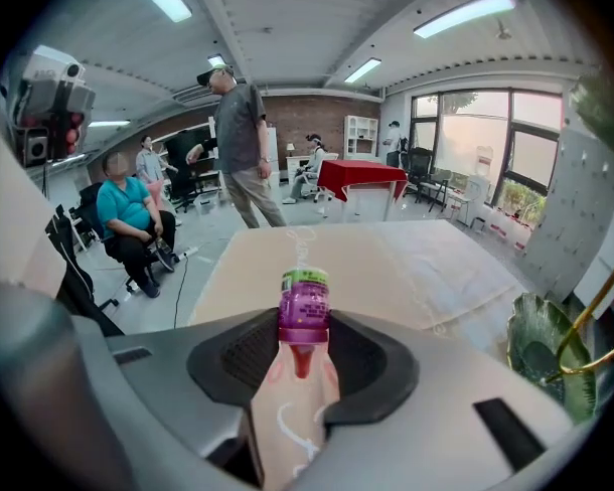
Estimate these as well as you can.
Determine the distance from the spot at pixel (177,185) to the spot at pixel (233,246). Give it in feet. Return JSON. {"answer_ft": 13.5}
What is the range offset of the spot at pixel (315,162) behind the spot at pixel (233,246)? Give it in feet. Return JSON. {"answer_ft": 6.9}
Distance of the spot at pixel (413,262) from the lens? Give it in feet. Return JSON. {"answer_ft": 0.8}
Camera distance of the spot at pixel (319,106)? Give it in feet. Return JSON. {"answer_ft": 10.9}
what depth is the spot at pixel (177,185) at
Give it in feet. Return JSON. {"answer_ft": 9.2}
